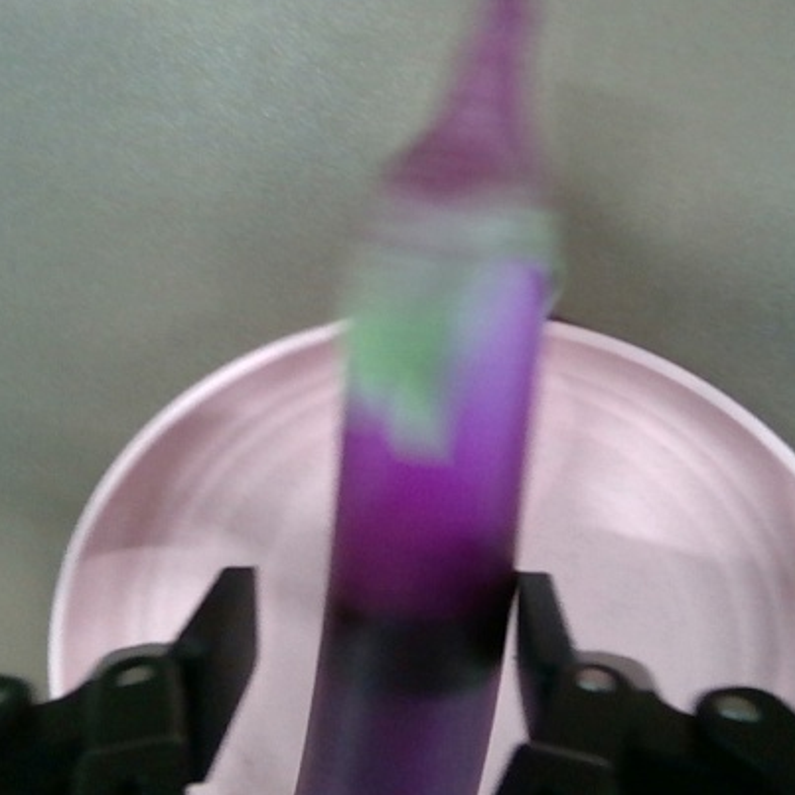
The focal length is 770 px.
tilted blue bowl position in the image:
No tilted blue bowl in view
